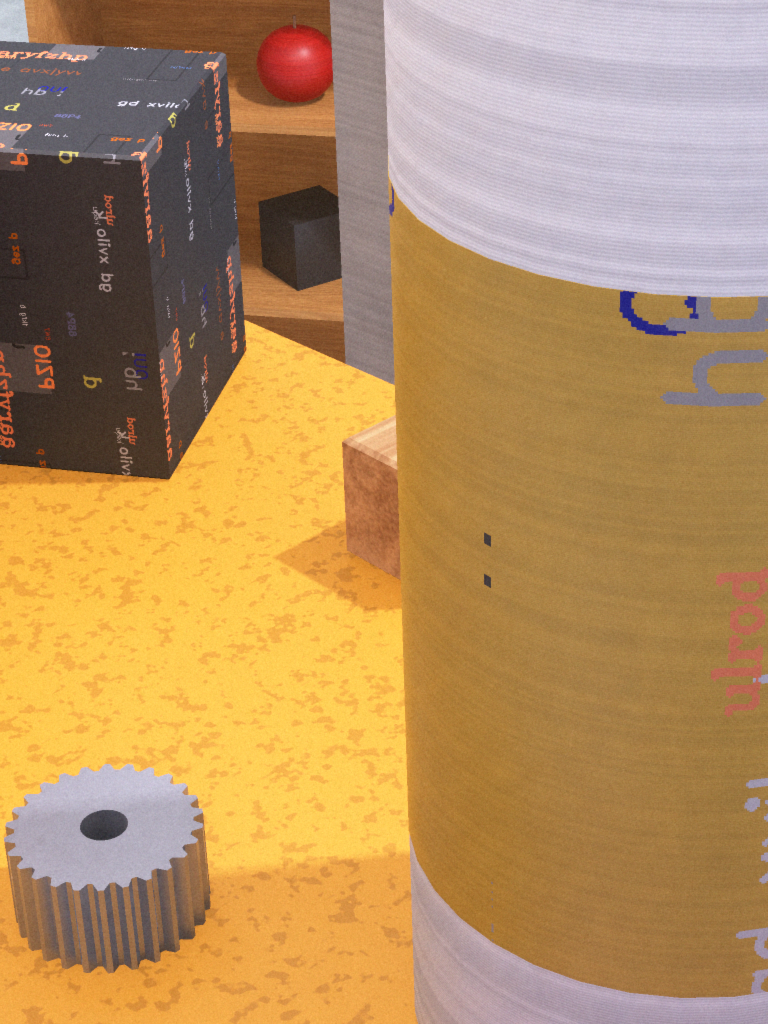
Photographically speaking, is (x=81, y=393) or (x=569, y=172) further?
(x=81, y=393)

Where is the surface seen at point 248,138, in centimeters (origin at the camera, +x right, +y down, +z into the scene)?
(-11.5, -31.6, 192.7)

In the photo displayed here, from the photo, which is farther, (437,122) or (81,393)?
(81,393)

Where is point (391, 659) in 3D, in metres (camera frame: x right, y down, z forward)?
(0.002, 0.031, 0.483)

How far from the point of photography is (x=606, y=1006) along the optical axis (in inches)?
13.45

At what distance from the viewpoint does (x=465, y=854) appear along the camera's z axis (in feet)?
1.133

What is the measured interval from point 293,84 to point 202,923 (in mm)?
1406

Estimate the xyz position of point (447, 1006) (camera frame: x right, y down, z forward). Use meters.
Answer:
(0.010, 0.080, 0.369)

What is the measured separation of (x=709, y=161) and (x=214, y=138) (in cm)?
30.6

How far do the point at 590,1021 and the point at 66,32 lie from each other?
1569mm

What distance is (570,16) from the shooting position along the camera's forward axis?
0.869 ft

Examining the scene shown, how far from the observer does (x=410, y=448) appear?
323 mm

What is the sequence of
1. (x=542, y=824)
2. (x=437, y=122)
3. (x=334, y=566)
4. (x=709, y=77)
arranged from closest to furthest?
(x=709, y=77) → (x=437, y=122) → (x=542, y=824) → (x=334, y=566)

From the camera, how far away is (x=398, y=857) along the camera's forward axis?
1.404ft

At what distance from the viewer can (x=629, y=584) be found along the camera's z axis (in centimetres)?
30.1

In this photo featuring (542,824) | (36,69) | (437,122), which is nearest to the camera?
(437,122)

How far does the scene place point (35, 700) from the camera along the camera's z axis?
0.474 metres

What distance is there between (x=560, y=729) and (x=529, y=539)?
30mm

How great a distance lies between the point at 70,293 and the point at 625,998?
0.250m

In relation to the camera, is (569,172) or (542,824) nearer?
(569,172)

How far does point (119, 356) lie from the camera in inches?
21.01

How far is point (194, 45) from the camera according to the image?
1893 mm

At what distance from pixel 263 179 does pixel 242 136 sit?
0.041 metres
